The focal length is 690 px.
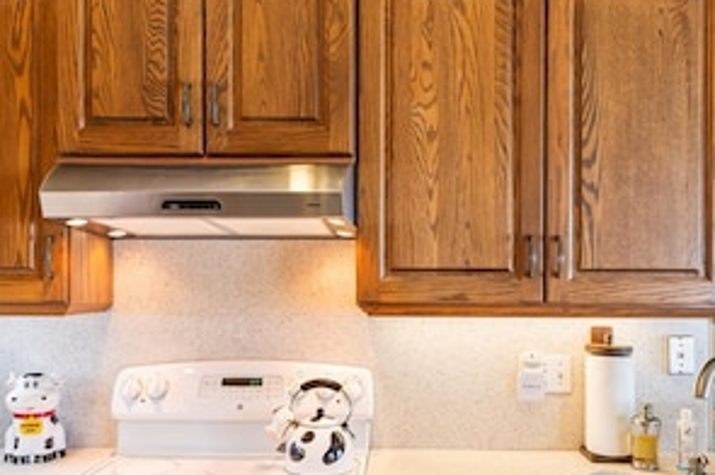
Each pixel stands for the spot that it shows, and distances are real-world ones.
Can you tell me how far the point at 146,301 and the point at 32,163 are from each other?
51cm

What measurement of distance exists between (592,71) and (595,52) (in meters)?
0.05

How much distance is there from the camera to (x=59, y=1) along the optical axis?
1.77 meters

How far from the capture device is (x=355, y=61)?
1784mm

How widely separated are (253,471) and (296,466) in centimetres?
14

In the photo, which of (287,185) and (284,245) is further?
(284,245)

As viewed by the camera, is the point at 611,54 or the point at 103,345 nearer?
the point at 611,54

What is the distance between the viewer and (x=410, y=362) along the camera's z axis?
2076 mm

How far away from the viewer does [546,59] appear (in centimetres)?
177

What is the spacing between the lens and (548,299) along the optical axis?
5.74ft

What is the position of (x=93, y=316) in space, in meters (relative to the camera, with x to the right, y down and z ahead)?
(-0.80, 0.24, 2.16)

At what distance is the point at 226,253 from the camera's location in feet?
7.02

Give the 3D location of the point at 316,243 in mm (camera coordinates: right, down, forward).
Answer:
(-119, 22, 2116)

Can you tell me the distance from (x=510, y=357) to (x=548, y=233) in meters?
0.47

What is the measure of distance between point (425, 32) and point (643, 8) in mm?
556

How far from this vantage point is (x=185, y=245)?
84.8 inches

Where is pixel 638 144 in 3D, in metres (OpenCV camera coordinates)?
(0.72, -0.23, 1.74)

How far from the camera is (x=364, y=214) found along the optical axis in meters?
1.78

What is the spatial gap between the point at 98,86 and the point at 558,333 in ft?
4.65

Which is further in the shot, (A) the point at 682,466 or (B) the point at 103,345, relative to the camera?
(B) the point at 103,345

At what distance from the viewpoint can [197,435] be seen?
6.60 feet
